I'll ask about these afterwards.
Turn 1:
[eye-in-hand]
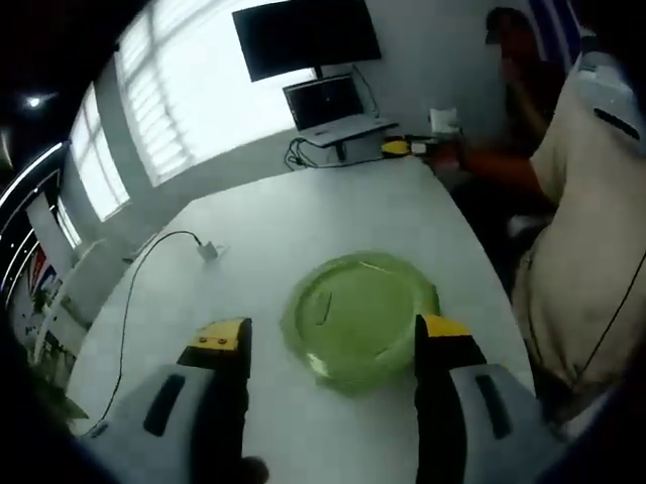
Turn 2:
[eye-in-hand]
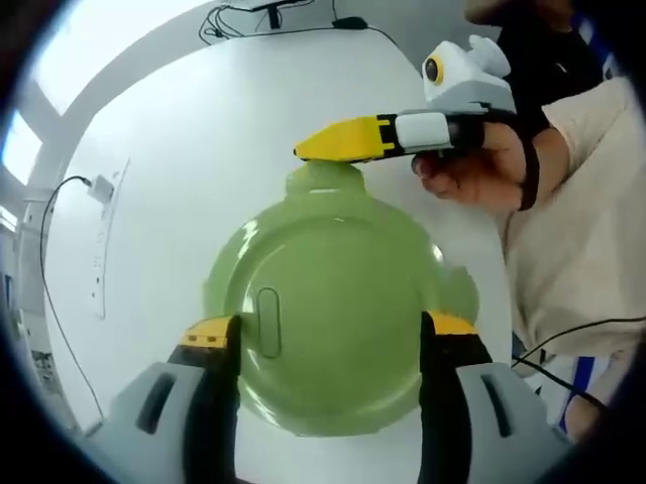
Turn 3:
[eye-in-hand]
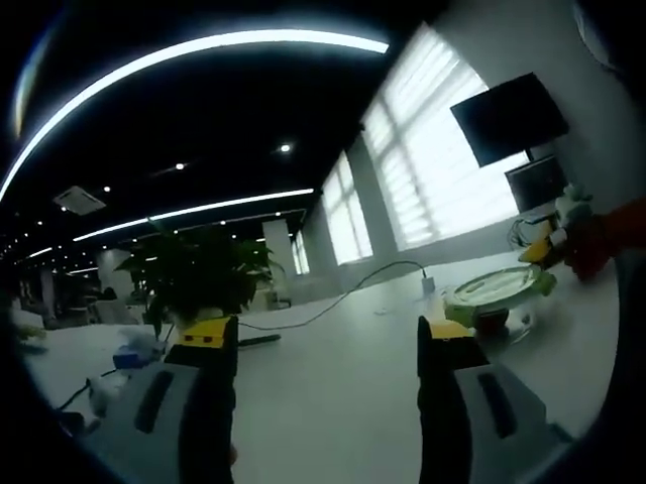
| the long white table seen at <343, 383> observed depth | 234 mm. |
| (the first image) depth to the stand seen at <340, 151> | 1046 mm. |
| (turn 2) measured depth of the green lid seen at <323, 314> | 117 mm. |
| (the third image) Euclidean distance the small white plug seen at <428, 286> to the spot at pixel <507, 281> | 435 mm. |
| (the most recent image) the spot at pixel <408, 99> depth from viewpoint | 1741 mm. |
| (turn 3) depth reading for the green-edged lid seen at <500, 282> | 233 mm. |
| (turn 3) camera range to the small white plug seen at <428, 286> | 637 mm. |
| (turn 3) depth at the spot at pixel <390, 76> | 1885 mm. |
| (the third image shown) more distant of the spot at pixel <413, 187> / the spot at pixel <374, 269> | The spot at pixel <374, 269>. |
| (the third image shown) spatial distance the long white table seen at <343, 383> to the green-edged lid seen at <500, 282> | 266 mm. |
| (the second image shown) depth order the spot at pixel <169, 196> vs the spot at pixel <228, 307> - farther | The spot at pixel <169, 196>. |
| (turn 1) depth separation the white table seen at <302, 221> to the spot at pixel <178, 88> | 484 mm. |
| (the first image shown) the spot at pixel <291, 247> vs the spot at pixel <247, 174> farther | The spot at pixel <247, 174>. |
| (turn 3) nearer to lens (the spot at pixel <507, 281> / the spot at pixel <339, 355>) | The spot at pixel <507, 281>. |
